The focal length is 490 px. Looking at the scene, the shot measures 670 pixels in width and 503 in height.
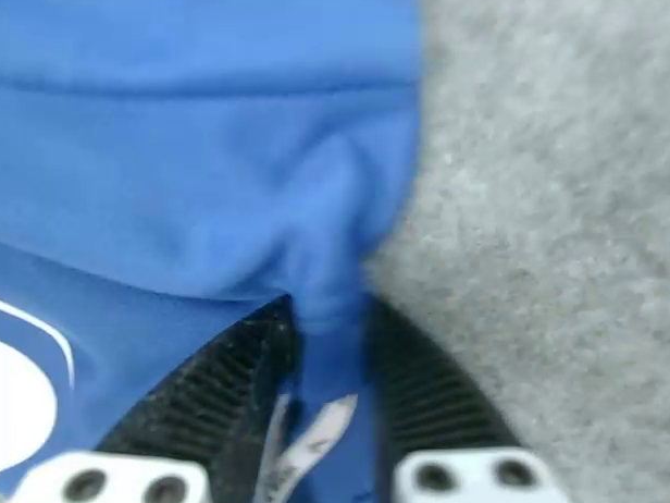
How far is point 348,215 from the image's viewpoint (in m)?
0.107

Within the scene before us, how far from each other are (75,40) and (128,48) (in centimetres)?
1.1

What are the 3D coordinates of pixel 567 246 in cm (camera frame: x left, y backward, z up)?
(-5.3, -11.3, 0.1)

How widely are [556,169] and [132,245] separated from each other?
9.8 centimetres

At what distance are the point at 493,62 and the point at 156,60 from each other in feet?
0.224

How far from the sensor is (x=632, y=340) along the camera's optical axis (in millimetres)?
121

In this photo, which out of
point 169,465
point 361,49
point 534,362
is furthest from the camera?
point 534,362

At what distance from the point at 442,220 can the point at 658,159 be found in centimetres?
4.6

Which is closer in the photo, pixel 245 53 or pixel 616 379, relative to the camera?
pixel 245 53

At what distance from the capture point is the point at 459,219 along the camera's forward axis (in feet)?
0.367

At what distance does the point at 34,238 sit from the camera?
11.8 cm

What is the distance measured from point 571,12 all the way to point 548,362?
0.080 meters

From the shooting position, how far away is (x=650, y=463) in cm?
13.5

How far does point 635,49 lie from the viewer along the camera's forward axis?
9.7 cm

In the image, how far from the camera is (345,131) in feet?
0.342

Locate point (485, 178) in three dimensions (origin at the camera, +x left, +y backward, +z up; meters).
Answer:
(-0.033, -0.108, 0.016)

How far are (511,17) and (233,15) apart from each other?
0.054 meters

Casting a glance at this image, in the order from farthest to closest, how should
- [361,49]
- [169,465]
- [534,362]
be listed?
[534,362] → [361,49] → [169,465]

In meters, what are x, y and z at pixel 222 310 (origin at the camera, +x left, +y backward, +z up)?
(0.029, -0.129, -0.015)

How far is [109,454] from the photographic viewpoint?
0.079 m

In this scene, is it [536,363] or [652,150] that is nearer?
[652,150]

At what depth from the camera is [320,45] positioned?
0.315ft
